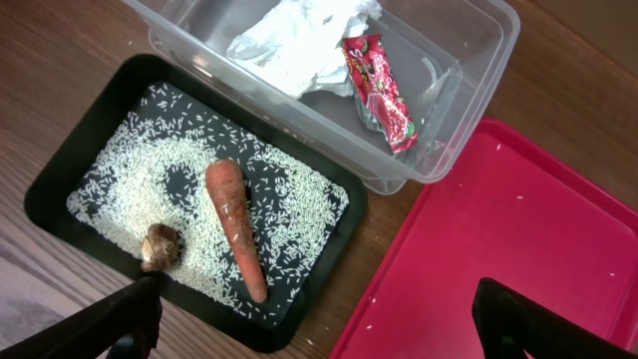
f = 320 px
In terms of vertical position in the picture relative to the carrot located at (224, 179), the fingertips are further down.
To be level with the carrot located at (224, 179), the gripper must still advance 20 centimeters.
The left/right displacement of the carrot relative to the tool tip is 9 centimeters left.
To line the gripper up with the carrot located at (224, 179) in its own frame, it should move 9 centimeters left and 6 centimeters down.
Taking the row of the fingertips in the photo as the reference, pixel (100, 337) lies below it.
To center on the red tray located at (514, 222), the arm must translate right.
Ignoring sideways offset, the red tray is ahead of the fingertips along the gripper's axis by 24 centimeters.
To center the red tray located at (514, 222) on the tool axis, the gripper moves 23 centimeters right and 14 centimeters down.
